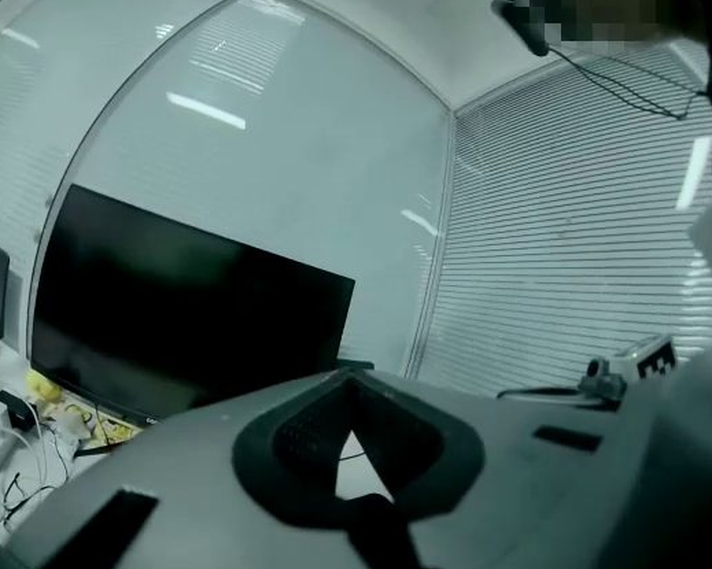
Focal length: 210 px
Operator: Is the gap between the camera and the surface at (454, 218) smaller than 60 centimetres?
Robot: no
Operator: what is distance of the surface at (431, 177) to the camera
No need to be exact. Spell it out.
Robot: eighty-four centimetres
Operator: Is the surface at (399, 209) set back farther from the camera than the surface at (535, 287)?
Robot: yes
